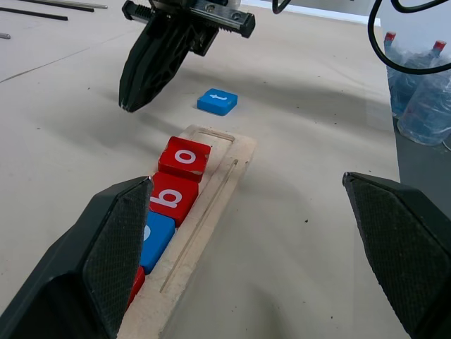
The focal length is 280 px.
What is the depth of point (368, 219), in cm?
8.9
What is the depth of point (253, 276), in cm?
14.5
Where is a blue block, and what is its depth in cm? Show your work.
Position in the image: (216, 102)
Edges: (201, 96), (233, 106)
Apparent size = √((233 - 201)² + (106 - 96)²) = 34 px
True size ≈ 3.3 cm
Depth = focal length · true size / apparent size = 280 · 3.3 / 34 = 27.2 cm
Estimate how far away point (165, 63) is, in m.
0.19
